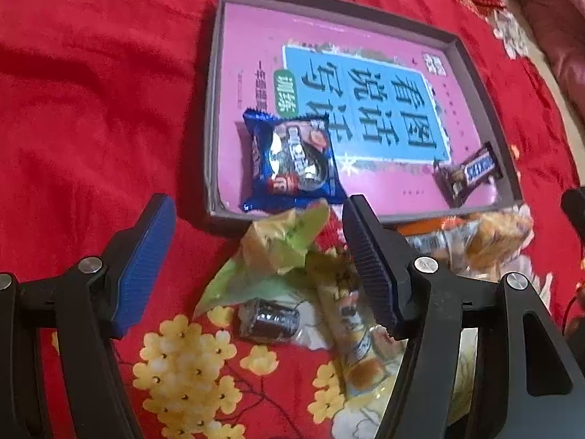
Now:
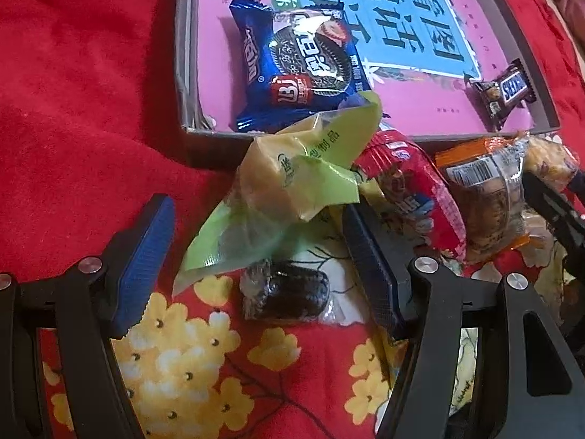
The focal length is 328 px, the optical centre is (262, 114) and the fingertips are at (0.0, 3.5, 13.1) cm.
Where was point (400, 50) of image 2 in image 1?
[377, 144]
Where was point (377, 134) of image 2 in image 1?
[329, 224]
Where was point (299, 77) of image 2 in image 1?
[288, 176]
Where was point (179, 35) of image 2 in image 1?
[206, 145]
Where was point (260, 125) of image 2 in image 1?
[259, 207]
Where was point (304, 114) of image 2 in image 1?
[290, 202]
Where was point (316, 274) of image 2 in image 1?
[291, 310]
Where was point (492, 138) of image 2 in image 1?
[448, 217]
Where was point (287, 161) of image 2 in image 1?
[269, 239]
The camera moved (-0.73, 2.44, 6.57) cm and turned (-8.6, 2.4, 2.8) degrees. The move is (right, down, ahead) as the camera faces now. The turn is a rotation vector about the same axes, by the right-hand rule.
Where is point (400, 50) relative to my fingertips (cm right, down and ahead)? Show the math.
In image 1: (377, 144)
Lens distortion: too large to triangulate
Estimated depth ≈ 20.8 cm
Right of the camera ≈ 9.5 cm
Down from the camera ≈ -4.4 cm
From the fingertips = (right, down, depth) - fingertips = (9.5, -4.4, 20.8) - (0.0, 3.5, 13.1) = (9.5, -7.9, 7.7) cm
Is that point where the fingertips would close? no
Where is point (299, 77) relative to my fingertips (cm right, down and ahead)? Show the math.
In image 1: (288, 176)
Lens distortion: small
Without the rotation = (288, 176) rotated by (8.6, -2.4, -2.8) degrees = (276, 125)
Shift in y = 125 - 77 = 48 px
Pixels from centre = 125 - 114 = 11 px
Depth = (focal length × move down - pixels from centre × move ahead) / shift = (328 × 2.44 - 11 × 6.57) / 48 = (800.32 - 72.27) / 48 = 728.05 / 48 = 15.2 cm
Right of the camera = (x - centre x) × depth / focal length = (299 - 262) × 15.2 / 328 = 1.7 cm
Down from the camera = (y - centre y) × depth / focal length = (77 - 114) × 15.2 / 328 = -1.7 cm
From the fingertips = (right, down, depth) - fingertips = (1.7, -1.7, 15.2) - (0.0, 3.5, 13.1) = (1.7, -5.2, 2.1) cm
Is that point where the fingertips would close? no
